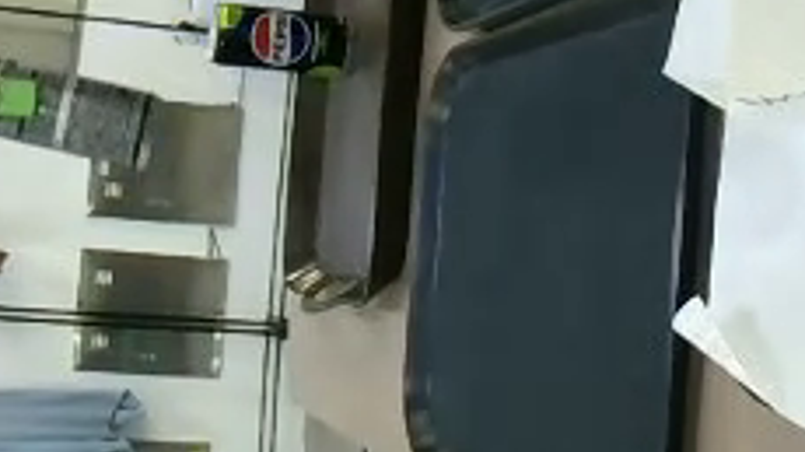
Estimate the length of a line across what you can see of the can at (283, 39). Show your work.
True size ≈ 10.9 cm
Edge pixels: (216, 34), (345, 45)
Size in pixels = √((345 - 216)² + (45 - 34)²) = 129 px
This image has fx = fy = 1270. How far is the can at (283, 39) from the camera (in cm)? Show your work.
Depth = focal length · true size / size in pixels = 1270 · 10.9 / 129 = 107.3 cm
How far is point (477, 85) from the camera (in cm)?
76.3
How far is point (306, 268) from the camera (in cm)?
108.0
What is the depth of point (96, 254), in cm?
382.6
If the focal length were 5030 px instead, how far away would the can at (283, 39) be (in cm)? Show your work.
Depth = focal length · true size / size in pixels = 5030 · 10.9 / 129 = 425.0 cm
